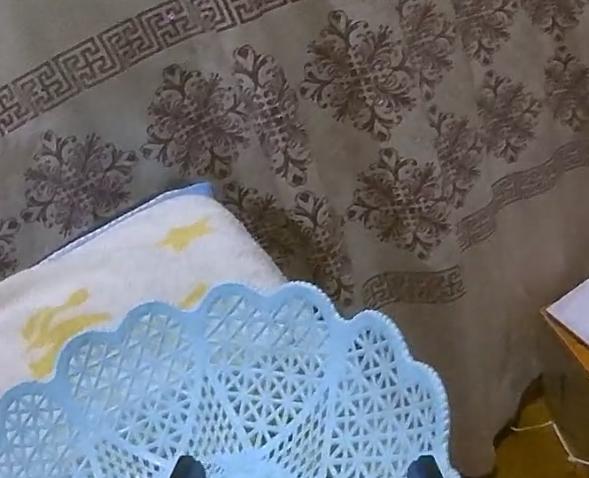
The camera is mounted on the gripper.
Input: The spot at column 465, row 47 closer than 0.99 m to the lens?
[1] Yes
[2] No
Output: [1] Yes
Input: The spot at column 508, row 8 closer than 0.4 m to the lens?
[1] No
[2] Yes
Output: [1] No
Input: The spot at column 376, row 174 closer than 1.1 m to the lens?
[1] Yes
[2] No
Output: [1] Yes
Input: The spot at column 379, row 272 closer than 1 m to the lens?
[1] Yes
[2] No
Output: [1] Yes
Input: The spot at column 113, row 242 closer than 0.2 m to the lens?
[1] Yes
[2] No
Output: [2] No
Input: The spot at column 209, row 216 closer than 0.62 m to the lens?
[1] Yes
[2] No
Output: [1] Yes
